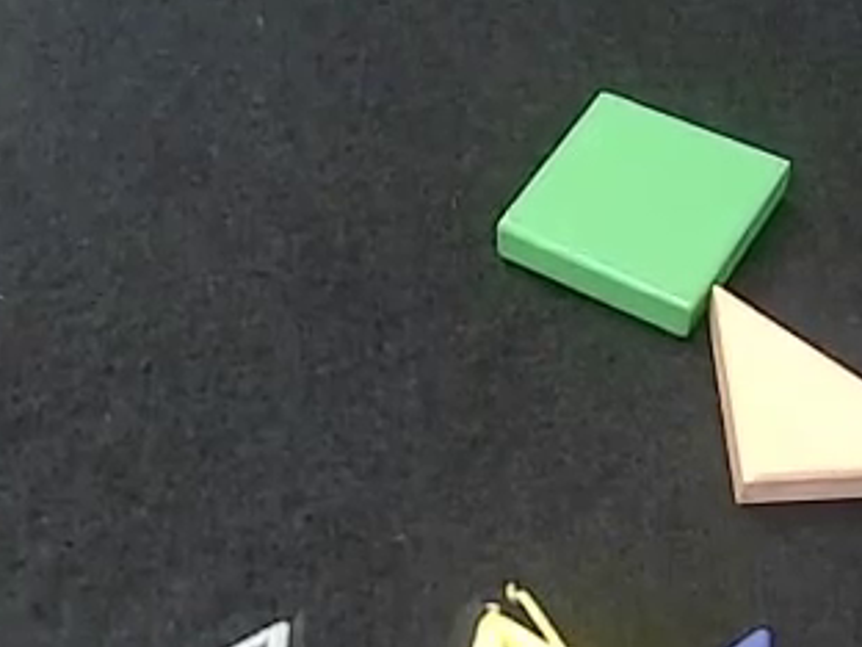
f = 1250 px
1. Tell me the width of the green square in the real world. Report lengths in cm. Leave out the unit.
3.5
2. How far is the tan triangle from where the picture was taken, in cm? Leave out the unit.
17.9
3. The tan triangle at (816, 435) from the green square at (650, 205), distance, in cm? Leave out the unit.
4.8
